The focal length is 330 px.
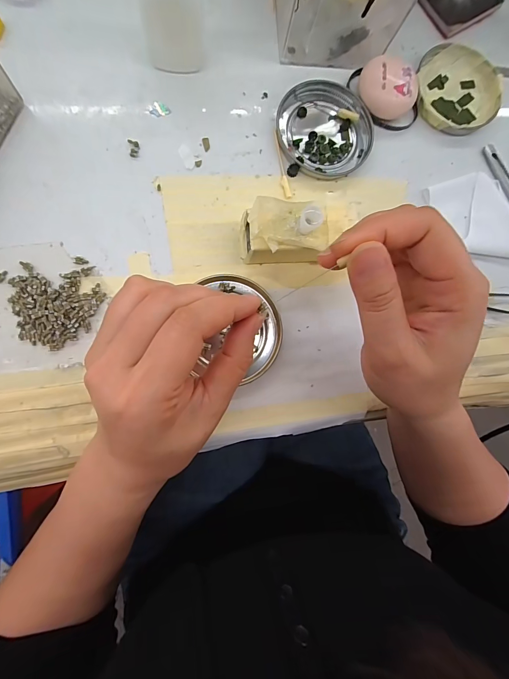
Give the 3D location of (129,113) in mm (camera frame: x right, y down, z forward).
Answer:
(-95, -172, 244)

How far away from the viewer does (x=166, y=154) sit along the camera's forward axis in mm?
246

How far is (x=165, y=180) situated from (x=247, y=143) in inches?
2.86

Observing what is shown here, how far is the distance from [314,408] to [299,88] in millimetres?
257

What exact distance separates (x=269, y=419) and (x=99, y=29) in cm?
32.8

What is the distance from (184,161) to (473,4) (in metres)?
0.30

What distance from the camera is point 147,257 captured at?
23.8cm

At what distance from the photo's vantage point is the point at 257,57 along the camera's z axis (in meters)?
0.26

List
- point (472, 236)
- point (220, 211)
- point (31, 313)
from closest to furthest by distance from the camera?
point (31, 313) < point (220, 211) < point (472, 236)

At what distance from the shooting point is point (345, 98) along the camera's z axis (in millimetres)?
267

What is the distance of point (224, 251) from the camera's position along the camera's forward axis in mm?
247

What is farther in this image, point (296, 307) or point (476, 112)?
point (476, 112)

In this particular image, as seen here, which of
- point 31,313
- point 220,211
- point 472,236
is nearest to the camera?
point 31,313

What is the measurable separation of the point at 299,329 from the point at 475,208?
0.19 metres

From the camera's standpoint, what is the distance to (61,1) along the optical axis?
0.795 feet

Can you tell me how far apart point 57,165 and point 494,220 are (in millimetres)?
352

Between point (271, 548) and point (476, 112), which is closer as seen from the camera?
point (271, 548)

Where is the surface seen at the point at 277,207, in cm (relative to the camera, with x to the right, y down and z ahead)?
(1.6, -8.9, 21.8)

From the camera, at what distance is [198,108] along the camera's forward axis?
0.25 meters

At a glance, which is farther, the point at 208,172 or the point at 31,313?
the point at 208,172

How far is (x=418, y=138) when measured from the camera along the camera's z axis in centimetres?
27.8

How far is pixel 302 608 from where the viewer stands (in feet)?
0.65

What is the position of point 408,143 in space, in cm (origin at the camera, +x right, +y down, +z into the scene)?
(13.3, -16.9, 27.7)
